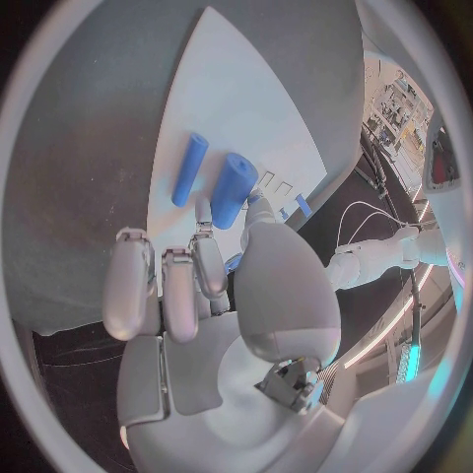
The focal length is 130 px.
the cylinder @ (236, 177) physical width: 2.9 centimetres
